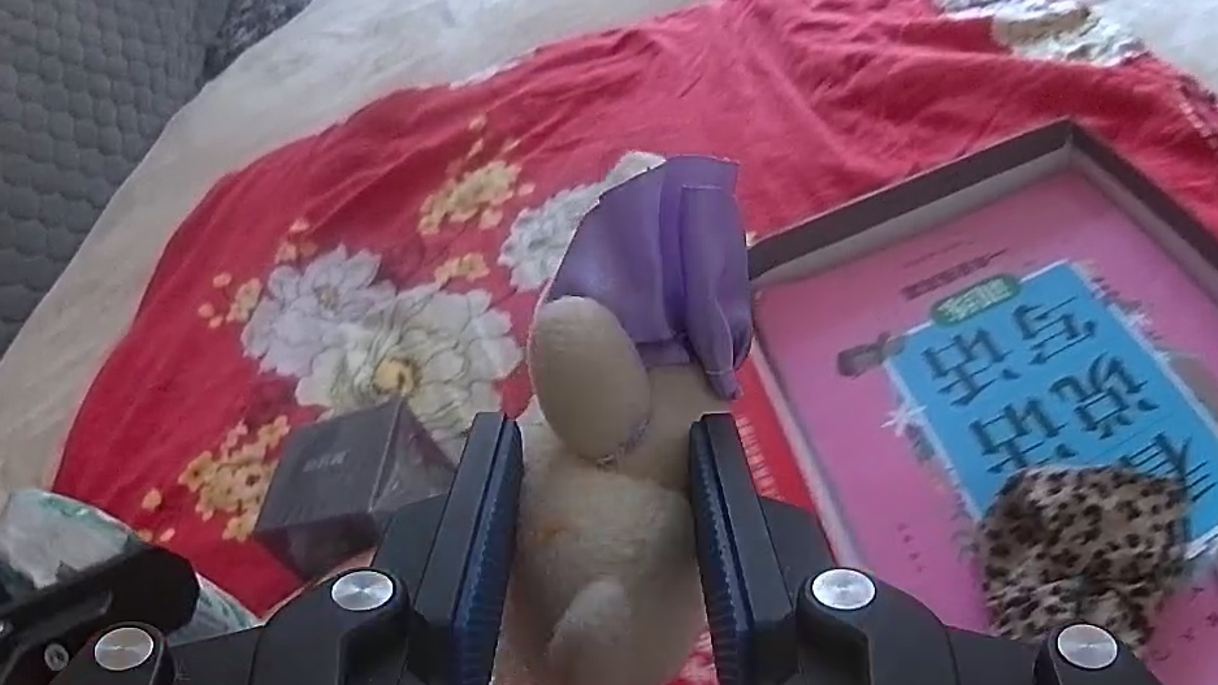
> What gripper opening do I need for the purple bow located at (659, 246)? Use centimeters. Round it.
3 centimeters or so.
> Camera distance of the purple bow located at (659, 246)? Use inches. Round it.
Approximately 5 inches.
